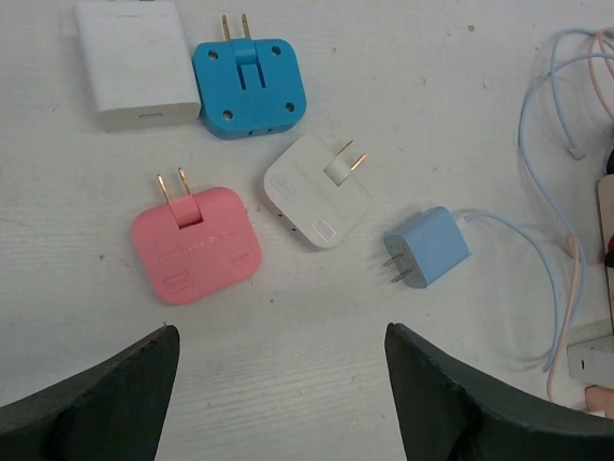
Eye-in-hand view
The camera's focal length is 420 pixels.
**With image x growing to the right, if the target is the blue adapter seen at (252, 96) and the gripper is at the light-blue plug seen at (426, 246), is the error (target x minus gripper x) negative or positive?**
negative

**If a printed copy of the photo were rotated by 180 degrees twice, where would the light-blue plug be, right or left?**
right

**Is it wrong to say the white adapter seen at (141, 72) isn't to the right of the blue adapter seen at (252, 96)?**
no

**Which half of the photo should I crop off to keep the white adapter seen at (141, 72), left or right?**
right

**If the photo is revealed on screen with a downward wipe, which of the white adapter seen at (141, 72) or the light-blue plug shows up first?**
the white adapter

